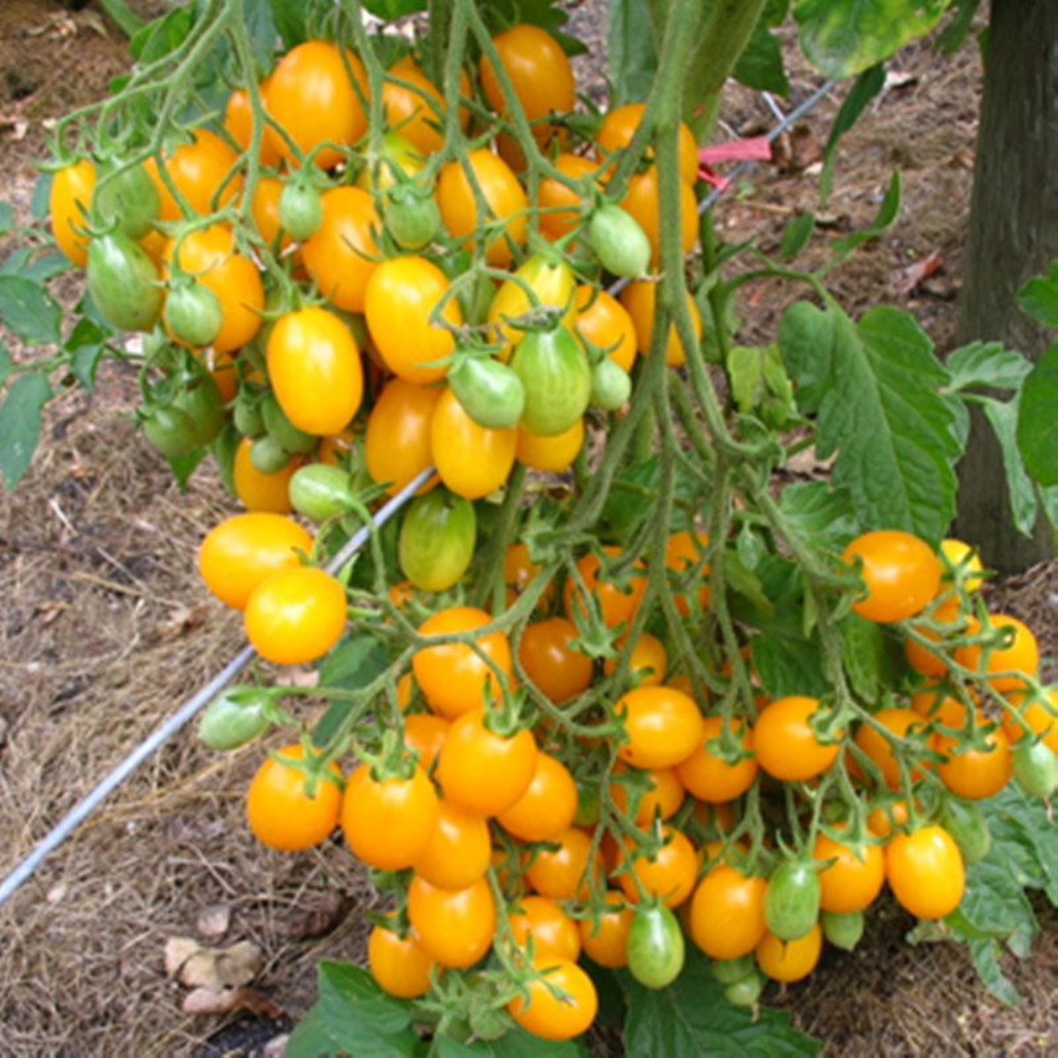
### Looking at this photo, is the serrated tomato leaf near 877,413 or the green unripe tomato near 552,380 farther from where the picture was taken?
It's the serrated tomato leaf.

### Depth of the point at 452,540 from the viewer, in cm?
Around 61.2 centimetres.

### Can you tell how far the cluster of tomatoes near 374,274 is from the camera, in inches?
21.8 inches or so.

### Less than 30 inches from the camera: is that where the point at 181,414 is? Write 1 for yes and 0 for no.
1

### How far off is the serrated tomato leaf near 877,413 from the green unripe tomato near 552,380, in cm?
That's roughly 18.3 centimetres.

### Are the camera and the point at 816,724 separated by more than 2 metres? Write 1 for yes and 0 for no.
0

